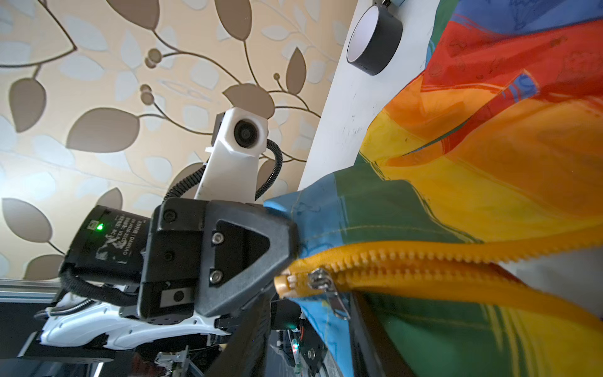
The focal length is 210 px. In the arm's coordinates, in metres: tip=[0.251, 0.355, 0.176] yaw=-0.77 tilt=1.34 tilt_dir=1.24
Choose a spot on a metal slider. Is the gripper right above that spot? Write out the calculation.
Metal slider: pixel (321, 277)
Where the gripper would land: (324, 305)
Offset right in the image ≈ 0.011 m
Offset up in the image ≈ 0.009 m
Image right, in the arm's axes = (cos(yaw), sin(yaw)) = (cos(-0.77), sin(-0.77)) = (0.718, -0.696)
Image up, in the arm's axes = (-sin(yaw), cos(yaw)) = (0.696, 0.718)
Move = offset right · image right + offset up · image up = 0.011 · (0.718, -0.696) + 0.009 · (0.696, 0.718) = (0.014, -0.001) m
Target = tip + move = (0.251, 0.355) + (0.014, -0.001) = (0.265, 0.354) m
Length of the move = √(0.014² + (-0.001)²) = 0.014 m
Lined up (within 0.02 m)? 0.014 < 0.02, so yes
